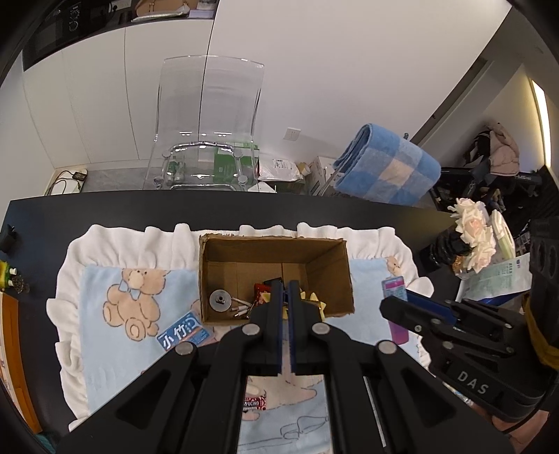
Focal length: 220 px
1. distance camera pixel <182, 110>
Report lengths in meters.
0.812
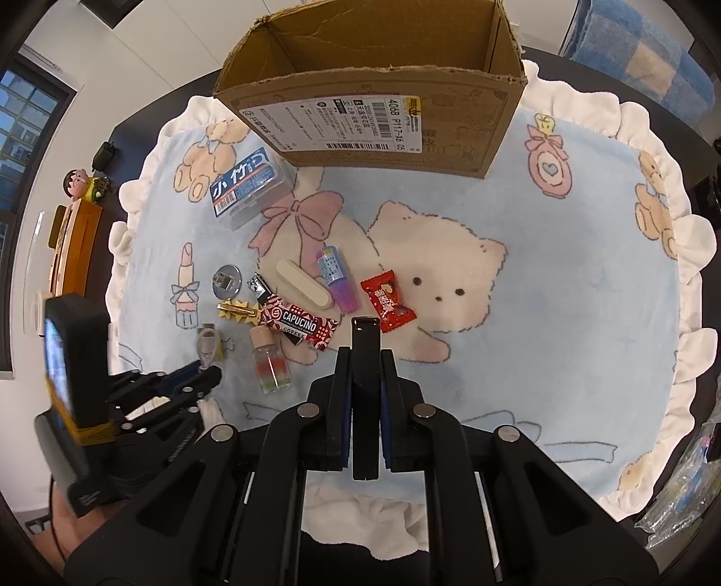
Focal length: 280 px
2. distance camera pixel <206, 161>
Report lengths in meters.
0.294
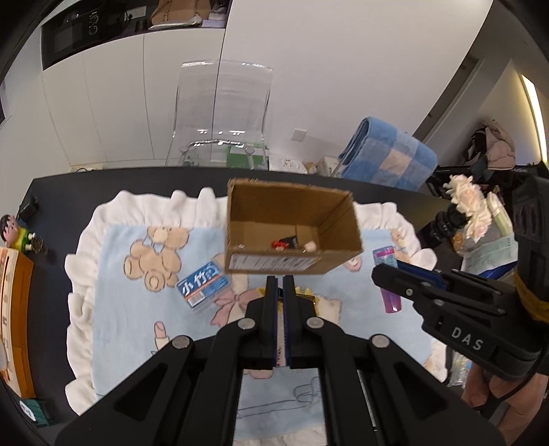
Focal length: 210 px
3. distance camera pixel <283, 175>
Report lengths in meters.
0.514
